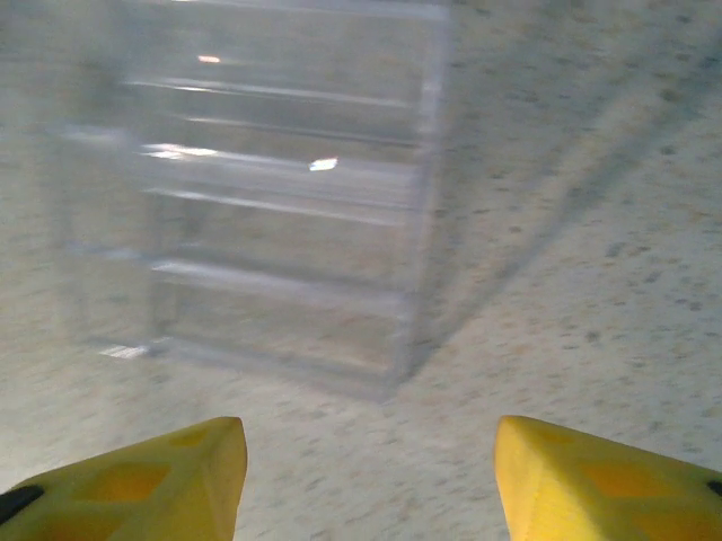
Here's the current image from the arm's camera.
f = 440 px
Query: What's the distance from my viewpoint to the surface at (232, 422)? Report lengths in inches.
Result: around 3.4 in
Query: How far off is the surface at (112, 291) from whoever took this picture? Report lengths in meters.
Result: around 0.186 m
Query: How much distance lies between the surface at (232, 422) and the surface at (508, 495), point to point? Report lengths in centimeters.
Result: around 5.6 cm
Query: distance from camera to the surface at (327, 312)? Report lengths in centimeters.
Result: around 17.4 cm
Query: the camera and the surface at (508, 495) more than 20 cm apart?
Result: nope
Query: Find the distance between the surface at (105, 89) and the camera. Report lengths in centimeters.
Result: around 17.0 cm
